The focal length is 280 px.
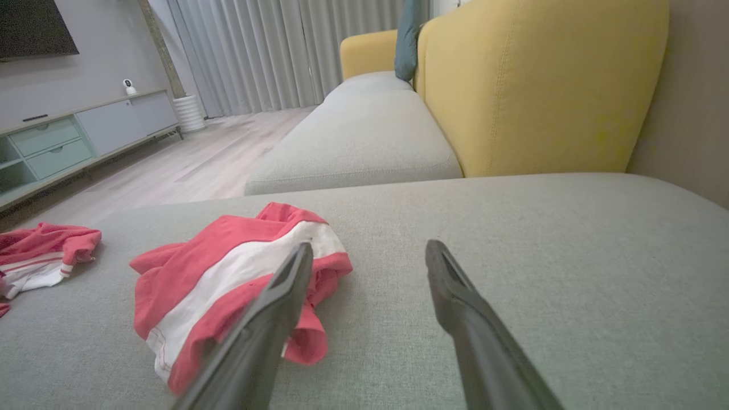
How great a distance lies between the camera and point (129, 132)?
226.8cm

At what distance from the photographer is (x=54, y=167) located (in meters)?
1.721

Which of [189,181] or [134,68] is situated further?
[134,68]

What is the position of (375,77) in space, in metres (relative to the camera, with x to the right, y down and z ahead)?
(0.081, -1.182, 2.193)

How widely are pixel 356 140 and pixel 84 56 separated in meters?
2.973

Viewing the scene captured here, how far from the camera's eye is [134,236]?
17.40 inches

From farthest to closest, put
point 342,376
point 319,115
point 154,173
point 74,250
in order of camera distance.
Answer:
point 154,173, point 319,115, point 74,250, point 342,376

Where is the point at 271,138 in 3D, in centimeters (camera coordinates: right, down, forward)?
(-81.6, -78.7, 244.8)

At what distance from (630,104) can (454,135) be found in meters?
0.365

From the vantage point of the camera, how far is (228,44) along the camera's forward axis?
131.57 inches

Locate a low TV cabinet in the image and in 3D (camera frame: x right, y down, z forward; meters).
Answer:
(74, 136), at (-2.003, -0.635, 1.848)

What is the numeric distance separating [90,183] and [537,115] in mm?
2809

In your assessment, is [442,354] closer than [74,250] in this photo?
Yes

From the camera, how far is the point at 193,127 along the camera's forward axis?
310.2 centimetres

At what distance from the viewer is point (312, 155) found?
0.732 meters

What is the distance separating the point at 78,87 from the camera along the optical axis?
215.9 cm

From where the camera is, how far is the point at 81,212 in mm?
1573

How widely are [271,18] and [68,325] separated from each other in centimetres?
390.4
